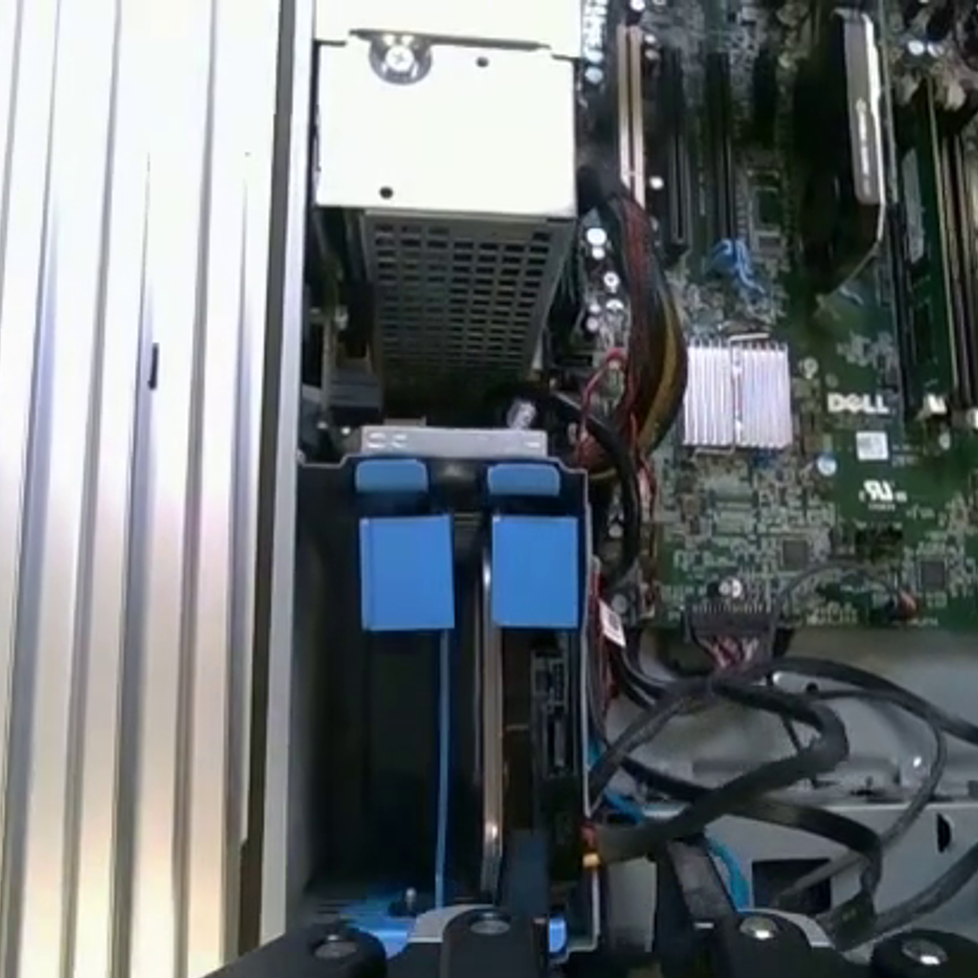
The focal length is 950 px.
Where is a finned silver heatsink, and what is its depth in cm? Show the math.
Position in the image: (734, 396)
Edge pixels: (738, 348), (738, 448)
Apparent span = 448 - 348 = 100 px
Actual span ~ 4.1 cm
Depth = focal length * actual span / apparent span = 950 * 4.1 / 100 = 38.9 cm
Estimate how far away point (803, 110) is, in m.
0.380
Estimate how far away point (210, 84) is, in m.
0.395
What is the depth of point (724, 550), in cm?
36.9
